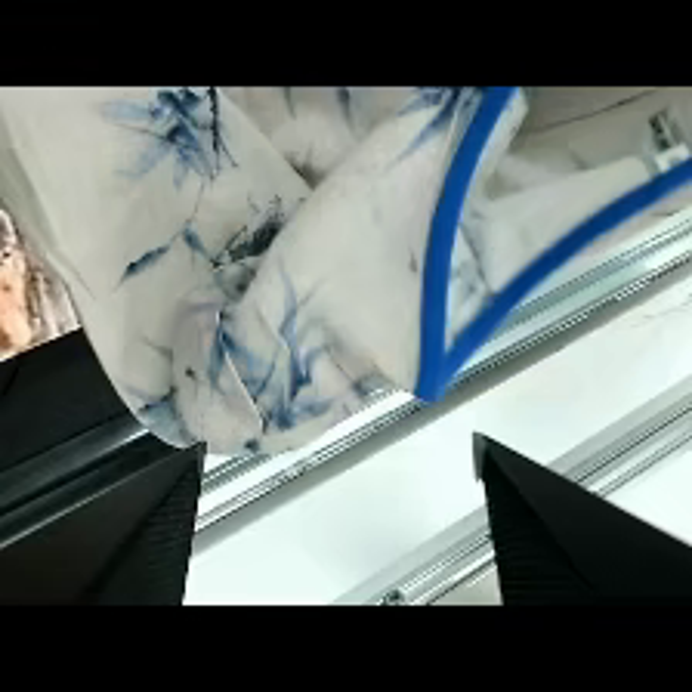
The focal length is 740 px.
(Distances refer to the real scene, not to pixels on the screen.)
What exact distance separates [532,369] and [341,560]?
0.139m

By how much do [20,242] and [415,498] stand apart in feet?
0.732

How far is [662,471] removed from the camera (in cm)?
44.1

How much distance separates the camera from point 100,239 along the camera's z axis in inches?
10.09

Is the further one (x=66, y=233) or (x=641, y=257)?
(x=641, y=257)

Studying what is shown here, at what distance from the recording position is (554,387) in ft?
1.298

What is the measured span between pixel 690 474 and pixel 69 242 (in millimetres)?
385

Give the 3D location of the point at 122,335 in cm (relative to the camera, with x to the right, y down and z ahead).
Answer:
(-7.2, -0.8, 26.8)

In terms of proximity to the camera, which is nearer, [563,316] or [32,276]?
[32,276]

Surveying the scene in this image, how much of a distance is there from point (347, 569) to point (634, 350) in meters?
0.200

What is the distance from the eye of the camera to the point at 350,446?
357 mm

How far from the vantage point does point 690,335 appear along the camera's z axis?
1.412 feet

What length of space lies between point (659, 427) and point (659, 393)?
0.020m

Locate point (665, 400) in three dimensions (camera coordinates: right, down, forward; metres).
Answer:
(0.200, 0.024, 0.432)

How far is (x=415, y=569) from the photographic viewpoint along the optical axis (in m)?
0.389

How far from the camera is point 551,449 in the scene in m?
0.406

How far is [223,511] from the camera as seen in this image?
0.337 m

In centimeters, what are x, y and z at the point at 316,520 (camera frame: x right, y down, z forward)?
(-0.3, 7.8, 35.7)

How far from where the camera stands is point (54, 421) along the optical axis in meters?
0.297

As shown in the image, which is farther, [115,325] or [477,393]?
[477,393]

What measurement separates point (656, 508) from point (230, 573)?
26.5cm
